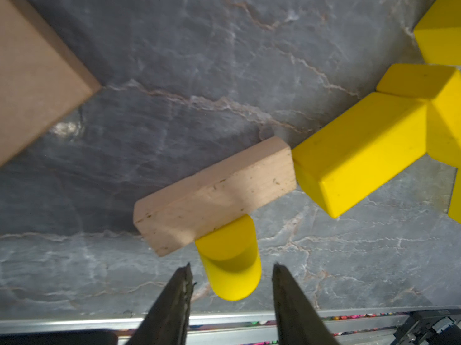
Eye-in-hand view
Q1. please estimate depth for the yellow cylinder @ column 227, row 249
No need to be exact.
A1. From where the picture was taken, the yellow cylinder @ column 227, row 249 is about 94 millimetres away.

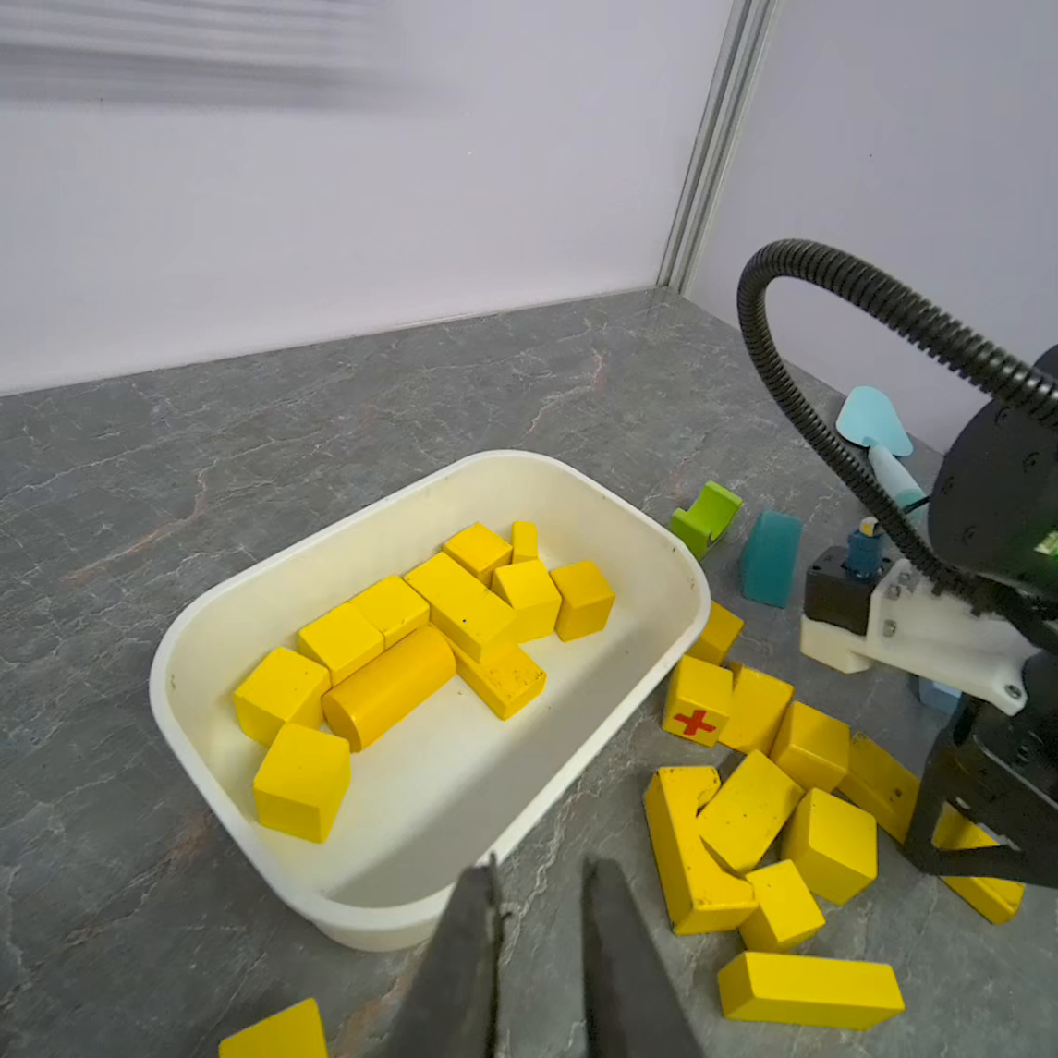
Q2. please estimate depth for the yellow cube @ column 300, row 779
No need to be exact.
A2. From where the picture was taken, the yellow cube @ column 300, row 779 is about 251 millimetres away.

